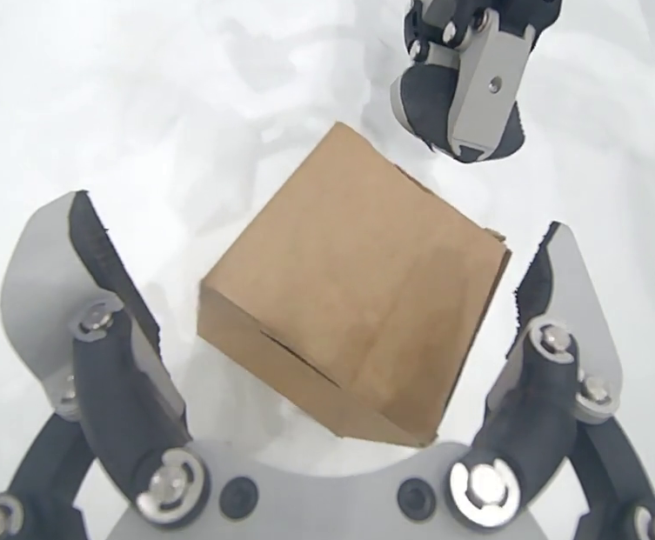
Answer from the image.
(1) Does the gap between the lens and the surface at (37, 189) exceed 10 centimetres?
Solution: Yes
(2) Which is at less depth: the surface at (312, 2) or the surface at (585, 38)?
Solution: The surface at (312, 2)
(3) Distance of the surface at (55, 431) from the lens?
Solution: 8.2 centimetres
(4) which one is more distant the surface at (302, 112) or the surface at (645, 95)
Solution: The surface at (645, 95)
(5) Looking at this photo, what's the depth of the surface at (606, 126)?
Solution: 33.6 centimetres
